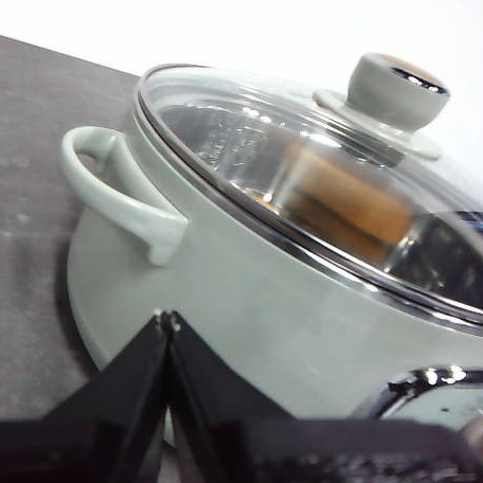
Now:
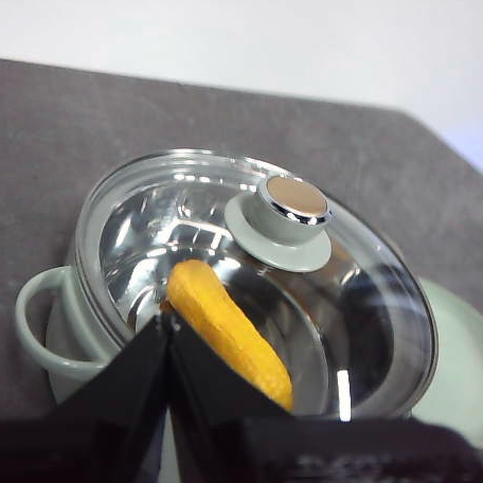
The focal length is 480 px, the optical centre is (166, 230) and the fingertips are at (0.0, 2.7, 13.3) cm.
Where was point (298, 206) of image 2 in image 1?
[416, 74]
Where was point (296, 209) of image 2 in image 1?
[414, 74]
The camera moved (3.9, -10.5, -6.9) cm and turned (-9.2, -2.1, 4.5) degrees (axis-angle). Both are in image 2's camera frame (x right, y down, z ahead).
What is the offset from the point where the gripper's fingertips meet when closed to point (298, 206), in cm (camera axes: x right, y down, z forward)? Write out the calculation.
Same point in image 1: (416, 74)
Lens distortion: small
Without the rotation = (416, 74) rotated by (9.2, 2.1, -4.5) degrees = (441, -43)
Disparity in y = -43 − 206 = -249 px
Pixels from centre = -43 − 230 = -273 px
Depth = (focal length × move down − pixels from centre × move ahead) / disparity = (480 × (-10.5) − (-273) × (-6.9)) / (-249) = (-5040 − 1883.7) / (-249) = -6923.7 / (-249) = 27.8 cm
Right of the camera = (x − centre x) × depth / focal length = (298 − 166) × 27.8 / 480 = 7.6 cm
Down from the camera = (y − centre y) × depth / focal length = (206 − 230) × 27.8 / 480 = -1.4 cm
From the fingertips = (right, down, depth) − fingertips = (7.6, -1.4, 27.8) − (0.0, 2.7, 13.3) = (7.6, -4.1, 14.5) cm
If I closed now, would that point be between the fingertips? no
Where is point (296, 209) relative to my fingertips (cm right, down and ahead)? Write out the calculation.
Same point in image 1: (414, 74)
Lens distortion: small
Without the rotation = (414, 74) rotated by (9.2, 2.1, -4.5) degrees = (439, -43)
Disparity in y = -43 − 209 = -252 px
Pixels from centre = -43 − 230 = -273 px
Depth = (focal length × move down − pixels from centre × move ahead) / disparity = (480 × (-10.5) − (-273) × (-6.9)) / (-252) = (-5040 − 1883.7) / (-252) = -6923.7 / (-252) = 27.5 cm
Right of the camera = (x − centre x) × depth / focal length = (296 − 166) × 27.5 / 480 = 7.4 cm
Down from the camera = (y − centre y) × depth / focal length = (209 − 230) × 27.5 / 480 = -1.2 cm
From the fingertips = (right, down, depth) − fingertips = (7.4, -1.2, 27.5) − (0.0, 2.7, 13.3) = (7.4, -3.9, 14.2) cm
If I closed now, would that point be between the fingertips? no
